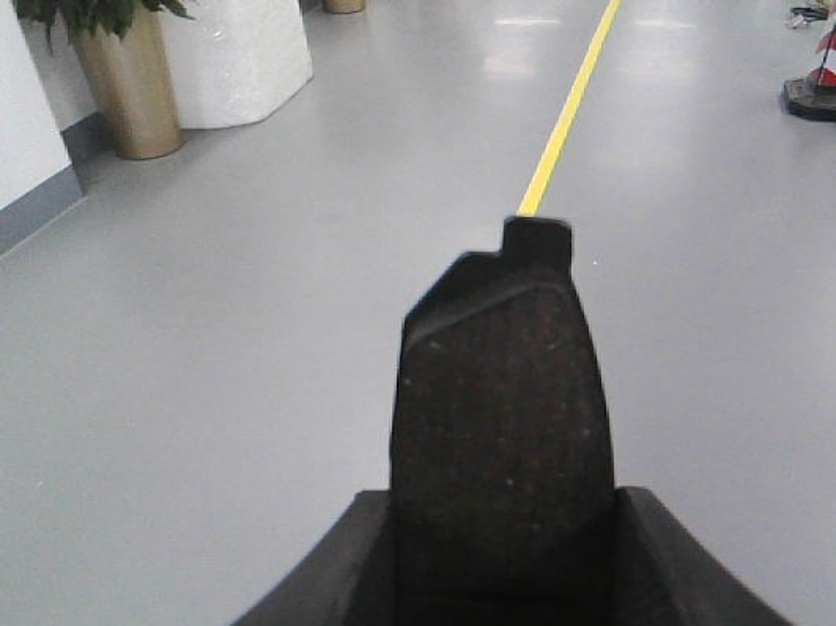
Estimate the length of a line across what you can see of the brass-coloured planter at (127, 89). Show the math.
Real span ≈ 25.9 cm
Edges: (97, 101), (169, 74)
Span in pixels = √((169 − 97)² + (101 − 74)²) = 77 px
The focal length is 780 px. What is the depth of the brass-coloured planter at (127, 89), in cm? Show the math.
Depth = focal length × real span ÷ span in pixels = 780 × 25.9 ÷ 77 = 262.4 cm
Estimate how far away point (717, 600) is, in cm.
9.2
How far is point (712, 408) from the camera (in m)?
1.673
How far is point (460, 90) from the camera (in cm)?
333.2
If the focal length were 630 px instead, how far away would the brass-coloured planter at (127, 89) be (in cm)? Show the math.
Depth = focal length × real span ÷ span in pixels = 630 × 25.9 ÷ 77 = 211.9 cm
